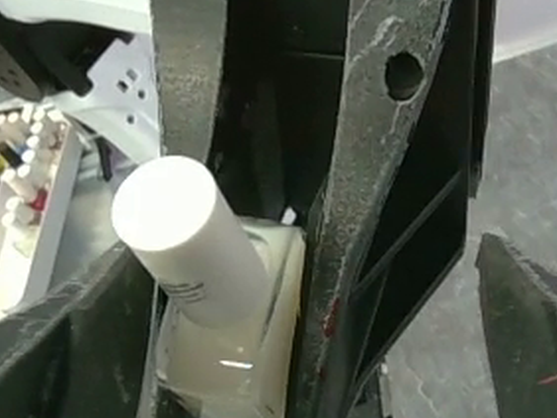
I'd like to know the distance between the spot at pixel x=0, y=355 and the spot at pixel x=133, y=64. Give it in m. Answer: The distance separating the spot at pixel x=0, y=355 and the spot at pixel x=133, y=64 is roughly 0.436 metres.
How much farther away does the spot at pixel x=32, y=95 sit than the spot at pixel x=273, y=407? Give it in m. Answer: The range offset of the spot at pixel x=32, y=95 beyond the spot at pixel x=273, y=407 is 0.349 metres.
Quick one: the spot at pixel x=344, y=81 or the spot at pixel x=133, y=64, which is farther out from the camera? Answer: Out of the spot at pixel x=133, y=64 and the spot at pixel x=344, y=81, the one further from the camera is the spot at pixel x=133, y=64.
